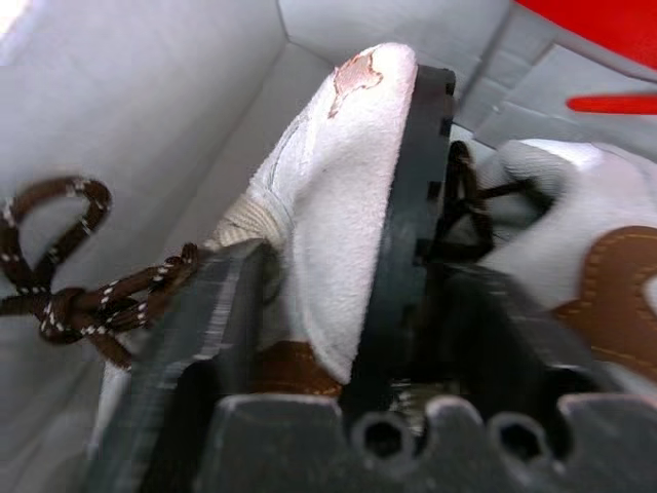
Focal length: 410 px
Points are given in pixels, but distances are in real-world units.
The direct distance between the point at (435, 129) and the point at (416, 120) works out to 0.5 cm.
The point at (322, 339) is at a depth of 8.3 cm.
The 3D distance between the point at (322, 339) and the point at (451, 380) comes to 2.8 cm.
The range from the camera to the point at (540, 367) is 6.2 cm.
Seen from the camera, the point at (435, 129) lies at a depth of 8.7 cm.
